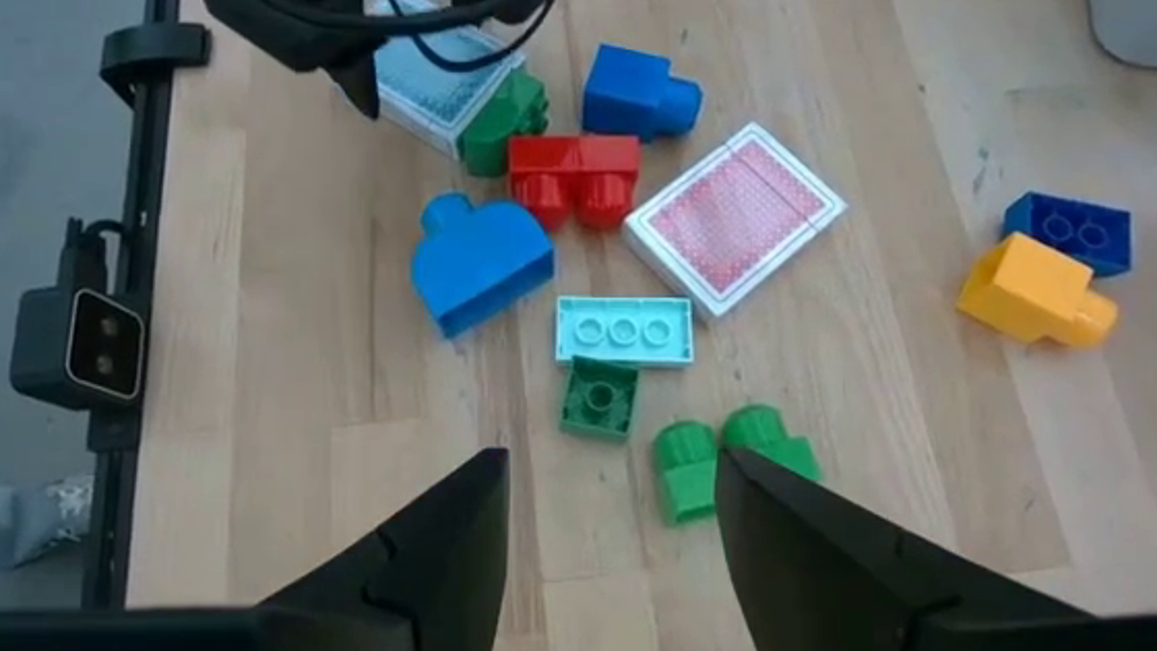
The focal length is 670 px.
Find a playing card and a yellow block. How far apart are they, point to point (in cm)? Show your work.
Playing card: pixel (715, 232), depth: about 32.3 cm
Yellow block: pixel (1027, 294), depth: about 29.6 cm
Gap across the image: about 13.8 cm
Depth gap = 32.3 - 29.6 = 2.7 cm
Total distance = sqrt(gap across the image^2 + depth gap^2) = sqrt(13.8^2 + 2.7^2) = 14.1 cm
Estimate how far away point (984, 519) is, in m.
0.298
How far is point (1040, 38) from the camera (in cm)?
37.6
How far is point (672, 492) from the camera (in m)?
0.274
